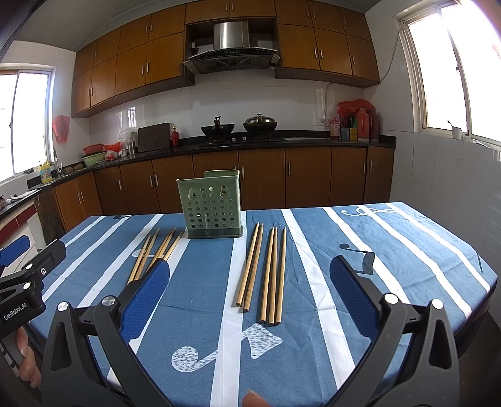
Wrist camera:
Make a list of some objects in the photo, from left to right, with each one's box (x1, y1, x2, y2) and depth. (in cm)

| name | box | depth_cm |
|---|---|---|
| red plastic bag | [104, 142, 121, 153] | 187.0 |
| black cutting board | [137, 122, 170, 152] | 189.9 |
| red bottle | [171, 126, 179, 147] | 188.9 |
| green plastic basket | [177, 170, 242, 238] | 40.8 |
| stainless steel range hood | [183, 21, 280, 74] | 129.0 |
| black wok | [201, 124, 235, 138] | 160.9 |
| wooden chopstick | [236, 222, 259, 307] | 25.0 |
| wooden chopstick | [243, 224, 264, 312] | 24.7 |
| black wok | [243, 122, 277, 133] | 163.4 |
| wooden chopstick | [268, 228, 278, 325] | 28.7 |
| red plastic bag | [338, 99, 375, 114] | 169.3 |
| red plastic jug | [356, 107, 369, 142] | 155.7 |

